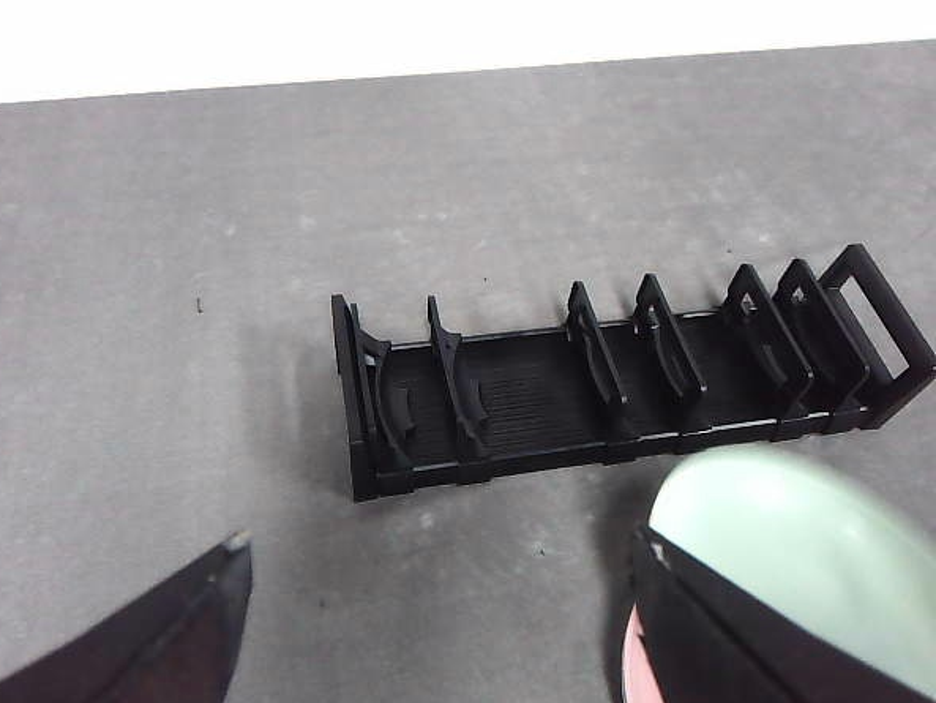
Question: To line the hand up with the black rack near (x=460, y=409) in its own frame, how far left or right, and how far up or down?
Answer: right by 0.011 metres, down by 0.115 metres

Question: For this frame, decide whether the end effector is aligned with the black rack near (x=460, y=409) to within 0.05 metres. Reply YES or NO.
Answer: NO

